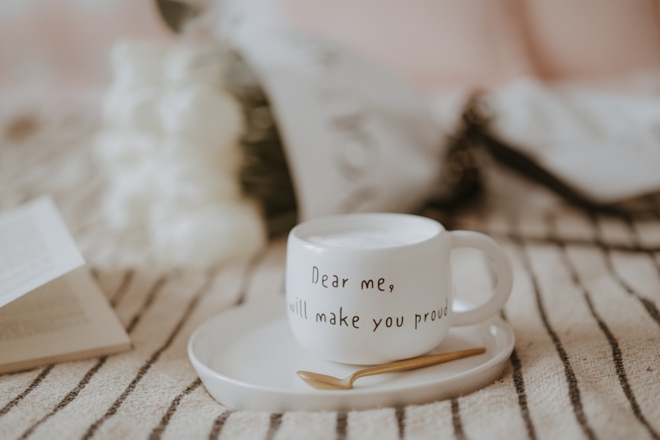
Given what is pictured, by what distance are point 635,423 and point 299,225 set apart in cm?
25

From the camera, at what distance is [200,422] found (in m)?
0.37

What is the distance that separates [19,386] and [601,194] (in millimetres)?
728

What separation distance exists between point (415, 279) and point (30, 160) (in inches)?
37.7

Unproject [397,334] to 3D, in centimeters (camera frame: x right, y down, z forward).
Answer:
(4, 8, 40)

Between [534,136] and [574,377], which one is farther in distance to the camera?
[534,136]

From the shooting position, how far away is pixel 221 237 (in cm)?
72

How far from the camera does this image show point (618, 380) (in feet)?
1.34

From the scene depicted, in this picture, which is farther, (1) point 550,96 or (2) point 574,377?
(1) point 550,96

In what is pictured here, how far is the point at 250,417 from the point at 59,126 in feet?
3.65

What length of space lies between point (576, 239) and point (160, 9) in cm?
61

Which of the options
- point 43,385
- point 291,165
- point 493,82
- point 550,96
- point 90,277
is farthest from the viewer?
point 493,82

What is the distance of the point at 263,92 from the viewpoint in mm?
825

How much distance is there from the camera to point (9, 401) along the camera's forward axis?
16.1 inches

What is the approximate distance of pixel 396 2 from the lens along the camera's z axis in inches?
45.9

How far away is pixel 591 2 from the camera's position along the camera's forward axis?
104cm

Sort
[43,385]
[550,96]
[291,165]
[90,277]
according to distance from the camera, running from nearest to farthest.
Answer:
[43,385] < [90,277] < [291,165] < [550,96]

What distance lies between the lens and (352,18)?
1204mm

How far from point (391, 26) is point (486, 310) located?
0.86m

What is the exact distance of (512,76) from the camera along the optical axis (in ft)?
3.75

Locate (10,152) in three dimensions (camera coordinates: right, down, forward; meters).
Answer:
(-0.62, -0.13, 1.16)

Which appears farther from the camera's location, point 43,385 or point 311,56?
point 311,56

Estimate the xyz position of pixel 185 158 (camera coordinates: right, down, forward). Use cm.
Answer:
(-18, -8, 75)
